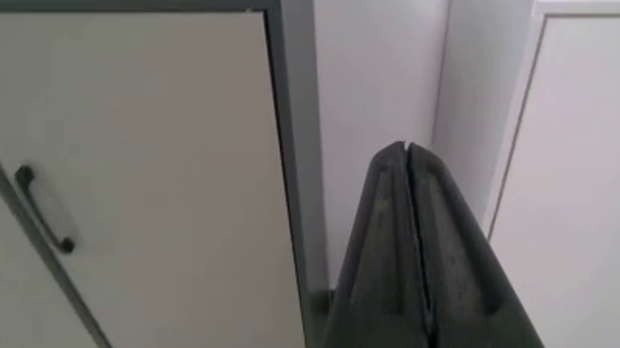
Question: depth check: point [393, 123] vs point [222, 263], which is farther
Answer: point [393, 123]

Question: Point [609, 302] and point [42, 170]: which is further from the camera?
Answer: point [609, 302]

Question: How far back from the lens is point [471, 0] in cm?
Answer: 50.4

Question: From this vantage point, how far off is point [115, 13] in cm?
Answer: 36.6

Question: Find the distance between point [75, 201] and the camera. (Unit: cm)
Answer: 48.9

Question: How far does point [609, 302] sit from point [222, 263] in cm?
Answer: 44.3

